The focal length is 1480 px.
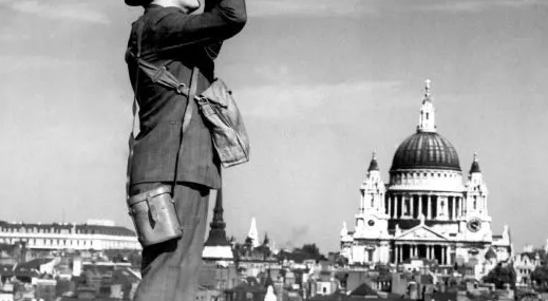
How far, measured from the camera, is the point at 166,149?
20.5 ft

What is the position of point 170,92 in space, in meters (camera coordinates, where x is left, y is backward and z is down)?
(0.44, -6.33, -0.25)

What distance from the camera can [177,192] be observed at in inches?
247

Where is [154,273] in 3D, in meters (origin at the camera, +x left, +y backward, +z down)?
(0.51, -6.36, 0.52)

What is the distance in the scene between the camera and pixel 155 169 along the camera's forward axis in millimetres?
6256

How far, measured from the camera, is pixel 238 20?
624 centimetres

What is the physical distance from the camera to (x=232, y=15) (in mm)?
6234

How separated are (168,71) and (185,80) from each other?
0.27ft

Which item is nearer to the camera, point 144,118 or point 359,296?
point 144,118

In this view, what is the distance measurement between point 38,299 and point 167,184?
7507 cm

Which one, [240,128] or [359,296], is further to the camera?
[359,296]

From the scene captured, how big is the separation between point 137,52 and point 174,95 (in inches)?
11.0

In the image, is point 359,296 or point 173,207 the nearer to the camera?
point 173,207

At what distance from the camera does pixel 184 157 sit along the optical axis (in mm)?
6249

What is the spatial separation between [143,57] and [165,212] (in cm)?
69

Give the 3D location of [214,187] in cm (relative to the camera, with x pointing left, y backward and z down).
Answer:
(25, -634, 16)

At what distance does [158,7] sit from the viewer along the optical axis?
21.6 ft

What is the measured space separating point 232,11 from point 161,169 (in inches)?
28.8

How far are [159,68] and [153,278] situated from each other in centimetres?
90

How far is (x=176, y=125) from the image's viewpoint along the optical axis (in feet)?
20.6

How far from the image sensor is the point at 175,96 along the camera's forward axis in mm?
6323
